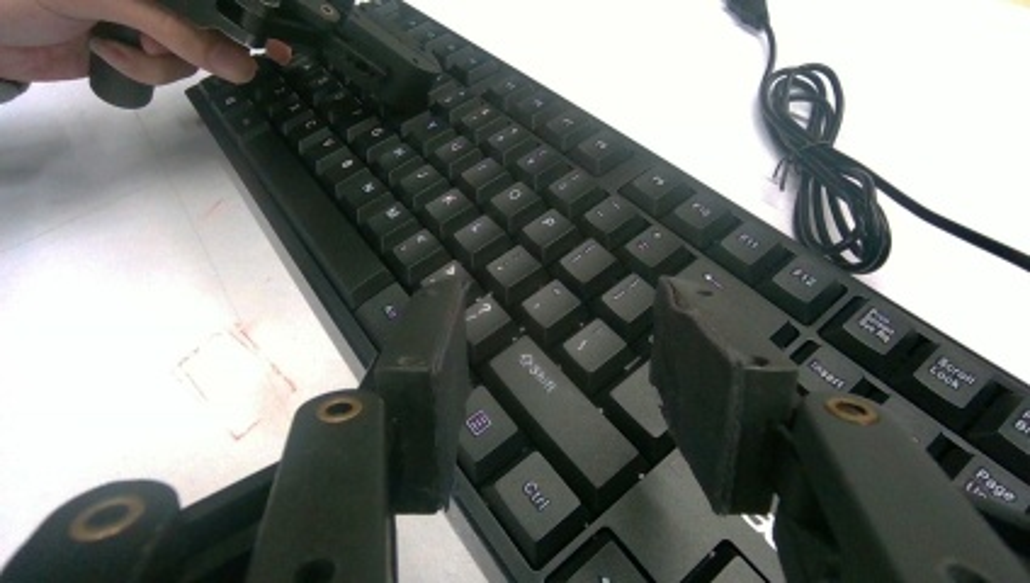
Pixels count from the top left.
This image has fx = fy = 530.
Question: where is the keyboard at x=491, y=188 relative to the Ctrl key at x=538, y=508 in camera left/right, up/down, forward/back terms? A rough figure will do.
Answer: 1 cm left; 9 cm up; 7 cm forward

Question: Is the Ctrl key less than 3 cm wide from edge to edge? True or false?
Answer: True

